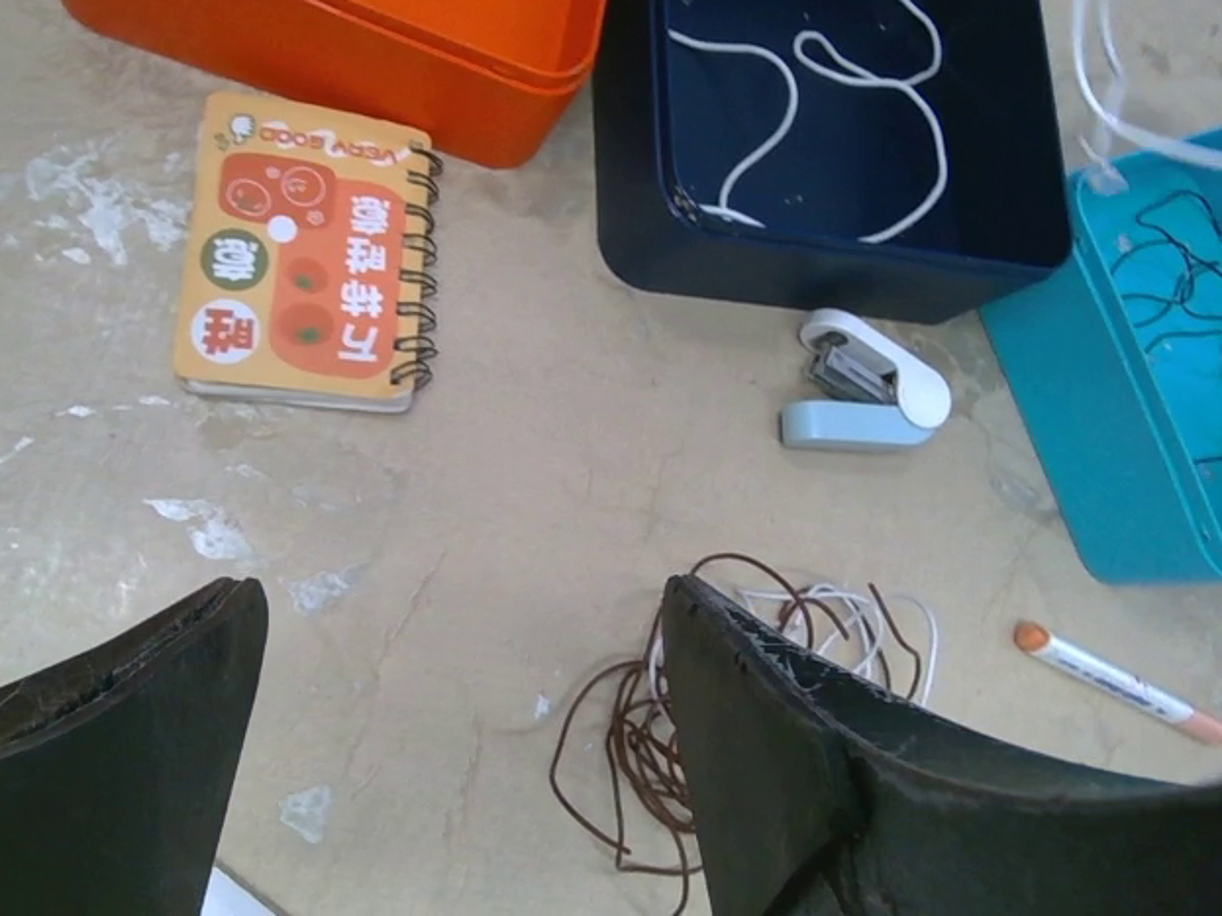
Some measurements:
| grip width for the stapler | 55 mm. |
| farther target (the orange tray @ (263, 32), the stapler) | The stapler. |
| real distance the pen @ (1038, 642) to the stapler @ (887, 407) | 126 mm. |
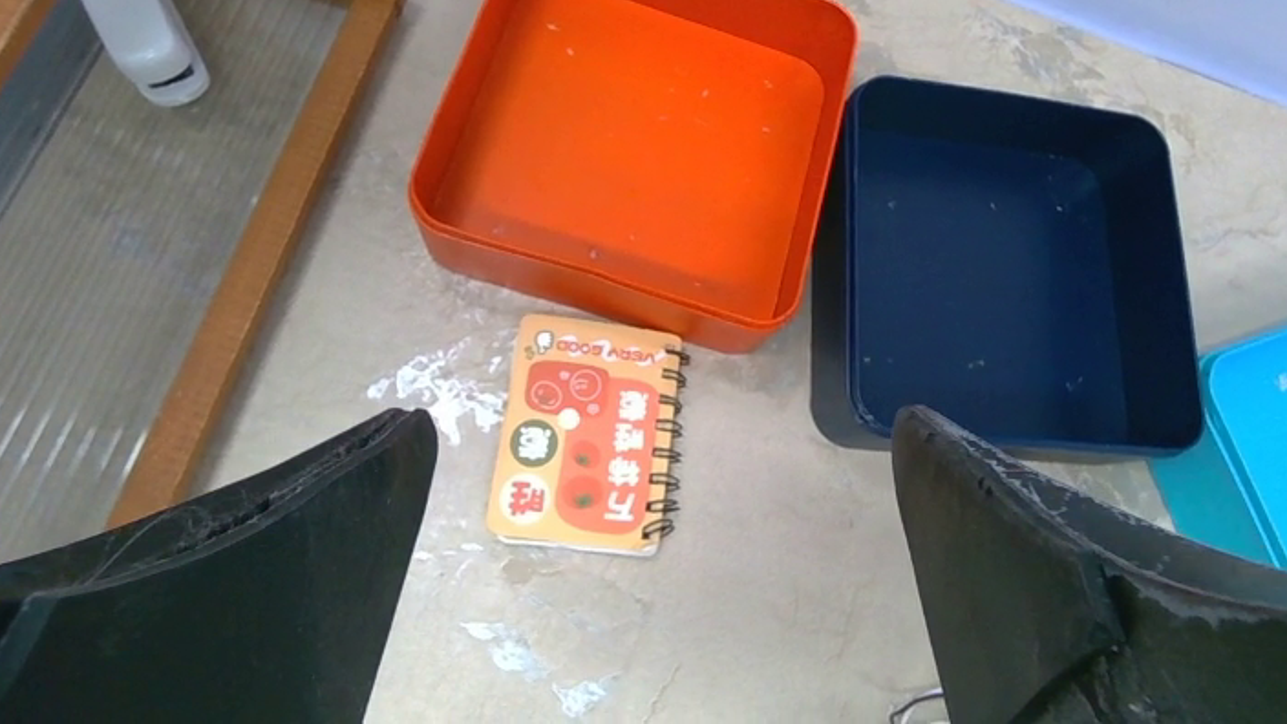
| grip width for the orange notebook | 81 mm. |
